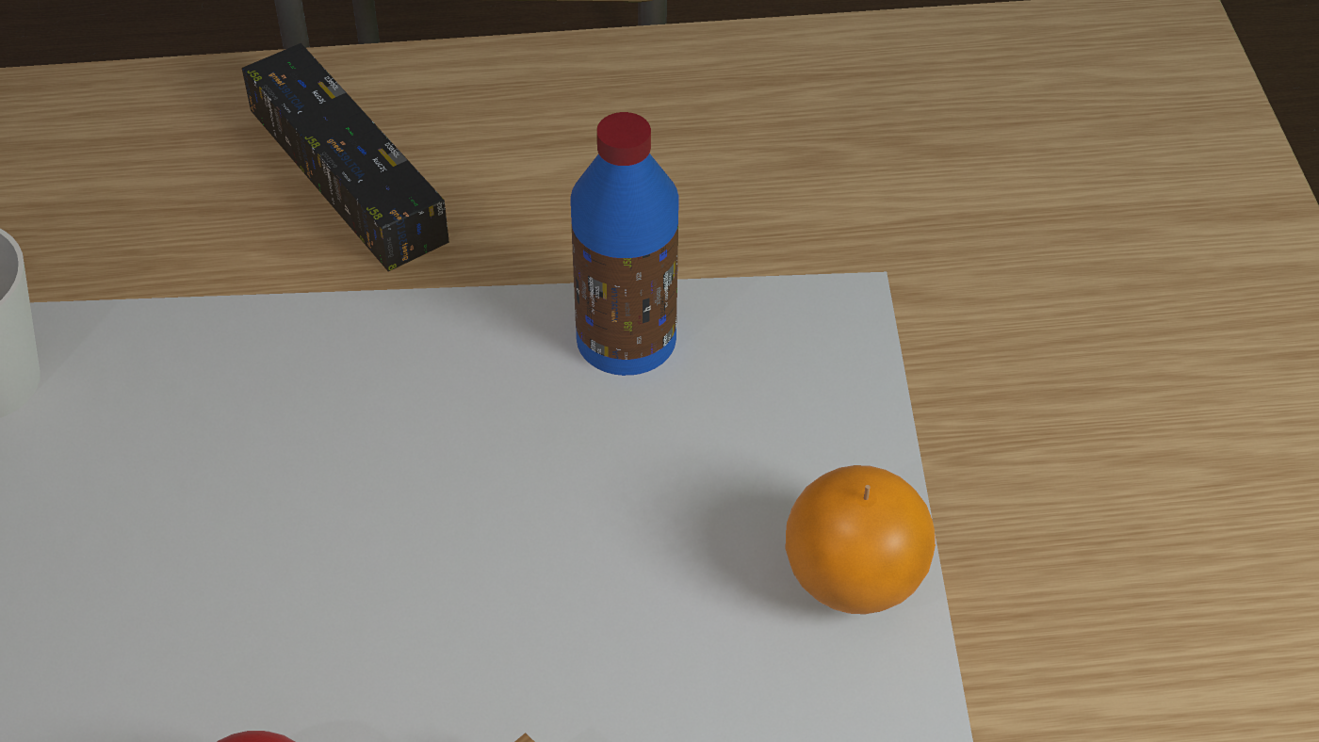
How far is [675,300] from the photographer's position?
113.5cm

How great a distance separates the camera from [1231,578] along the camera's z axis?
105.6 cm

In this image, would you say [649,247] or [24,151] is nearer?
[649,247]

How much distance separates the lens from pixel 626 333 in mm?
1122

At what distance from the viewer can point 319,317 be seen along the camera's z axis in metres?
1.18

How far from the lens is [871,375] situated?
1.15m

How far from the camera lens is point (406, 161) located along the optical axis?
121.6 centimetres

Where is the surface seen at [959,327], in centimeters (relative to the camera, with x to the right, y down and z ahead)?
(18.8, -2.7, 117.9)

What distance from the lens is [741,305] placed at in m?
1.19

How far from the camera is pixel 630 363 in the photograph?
3.749 feet

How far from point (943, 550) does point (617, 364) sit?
0.23 metres

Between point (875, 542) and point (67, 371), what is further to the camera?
point (67, 371)

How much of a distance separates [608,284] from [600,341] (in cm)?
5.2

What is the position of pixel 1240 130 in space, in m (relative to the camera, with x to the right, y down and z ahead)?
(0.401, -0.166, 1.300)

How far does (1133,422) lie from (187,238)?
612mm

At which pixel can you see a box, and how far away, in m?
[347, 156], 1.219 m

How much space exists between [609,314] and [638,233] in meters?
0.07

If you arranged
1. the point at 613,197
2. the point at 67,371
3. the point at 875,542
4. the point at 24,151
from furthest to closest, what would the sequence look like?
the point at 24,151
the point at 67,371
the point at 613,197
the point at 875,542
